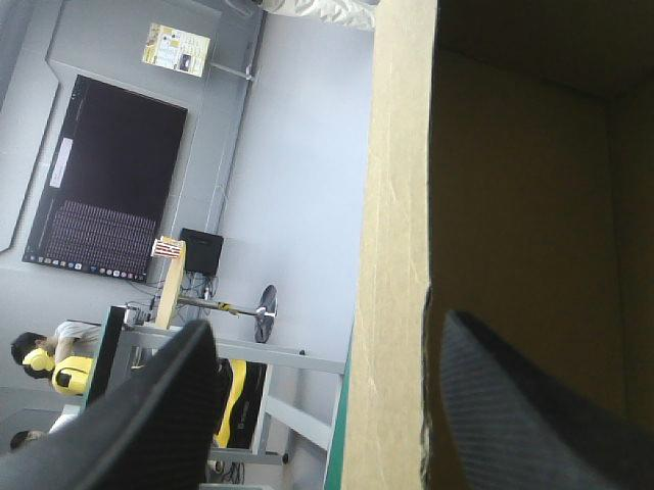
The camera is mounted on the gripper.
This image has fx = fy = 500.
1. Estimate the distance that separates point [15, 393] and point [290, 398]. (in m) Digits only.
3.58
2. Point [494, 354] and point [207, 221]: which is further from the camera?
point [207, 221]
3. depth of point [229, 417]
(in m) Digits only.
3.65
4. Compare the depth of point [17, 413] and point [100, 466]; which is closer to the camera?
point [100, 466]
